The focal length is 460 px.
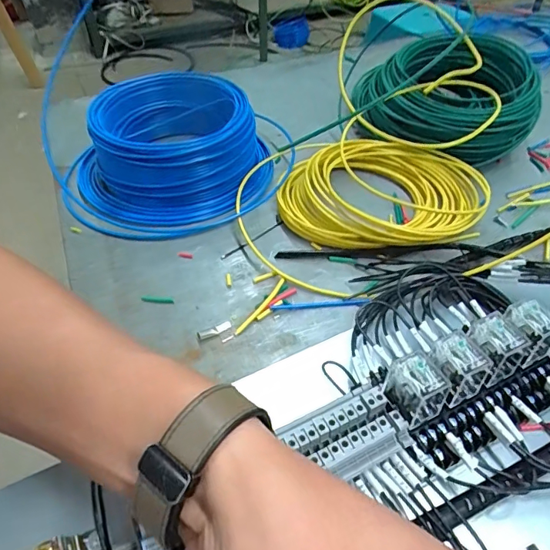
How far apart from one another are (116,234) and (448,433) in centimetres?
34.7

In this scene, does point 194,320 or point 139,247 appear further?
point 139,247

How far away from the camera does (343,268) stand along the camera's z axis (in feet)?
1.393

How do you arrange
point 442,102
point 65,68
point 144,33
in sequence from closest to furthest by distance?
point 442,102
point 65,68
point 144,33

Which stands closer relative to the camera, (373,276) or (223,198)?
(373,276)

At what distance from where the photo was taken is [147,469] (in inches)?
6.70

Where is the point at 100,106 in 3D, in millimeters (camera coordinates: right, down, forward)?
(-191, -184, 506)

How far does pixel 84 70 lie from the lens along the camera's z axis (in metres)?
2.161

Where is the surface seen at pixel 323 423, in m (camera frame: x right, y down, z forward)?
(0.027, 0.083, 0.258)

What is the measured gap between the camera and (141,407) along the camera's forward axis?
0.198 m

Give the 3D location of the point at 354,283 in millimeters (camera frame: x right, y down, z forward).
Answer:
(71, 7, 412)

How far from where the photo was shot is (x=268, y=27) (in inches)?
99.19

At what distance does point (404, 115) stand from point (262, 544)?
1.587ft

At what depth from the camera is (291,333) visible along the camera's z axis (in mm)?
376

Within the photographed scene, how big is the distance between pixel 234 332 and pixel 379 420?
0.152m

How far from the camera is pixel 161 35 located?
2585 mm

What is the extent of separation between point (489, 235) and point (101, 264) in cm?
37.9

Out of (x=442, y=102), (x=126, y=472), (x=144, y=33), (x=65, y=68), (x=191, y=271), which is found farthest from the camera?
(x=144, y=33)

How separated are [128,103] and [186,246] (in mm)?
201

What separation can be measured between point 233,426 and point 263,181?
384 mm

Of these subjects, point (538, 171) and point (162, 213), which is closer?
point (162, 213)

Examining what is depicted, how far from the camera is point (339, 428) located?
0.852 feet

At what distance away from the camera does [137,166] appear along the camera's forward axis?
0.442 m
